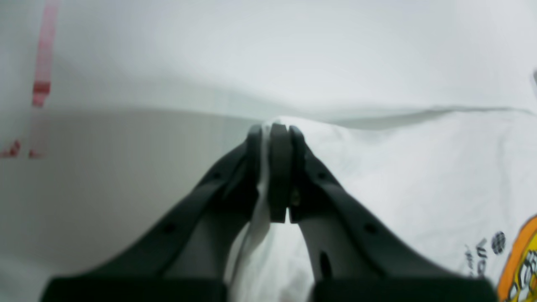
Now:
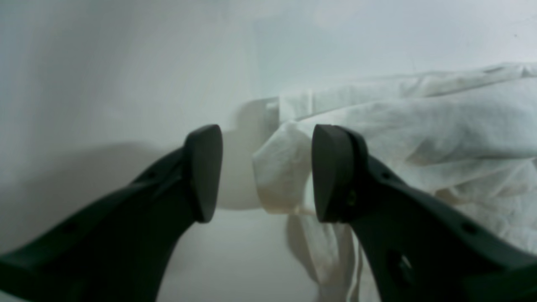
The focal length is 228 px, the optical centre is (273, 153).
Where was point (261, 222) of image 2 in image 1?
out of view
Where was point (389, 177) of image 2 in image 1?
on the gripper
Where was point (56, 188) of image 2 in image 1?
out of view
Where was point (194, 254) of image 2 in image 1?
out of view
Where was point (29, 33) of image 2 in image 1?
out of view
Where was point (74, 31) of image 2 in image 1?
out of view
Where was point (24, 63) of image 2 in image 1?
out of view
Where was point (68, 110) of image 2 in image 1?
out of view
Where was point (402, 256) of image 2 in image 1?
on the gripper
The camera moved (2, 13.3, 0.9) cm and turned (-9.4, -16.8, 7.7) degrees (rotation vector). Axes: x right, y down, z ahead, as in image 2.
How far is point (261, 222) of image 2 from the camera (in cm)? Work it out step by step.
In image 1: out of view, so can't triangulate
Depth by eye ~ 16.6 cm
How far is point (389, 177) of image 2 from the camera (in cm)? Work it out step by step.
In image 1: it moves with the camera, so can't triangulate
Depth by eye ~ 7.8 cm
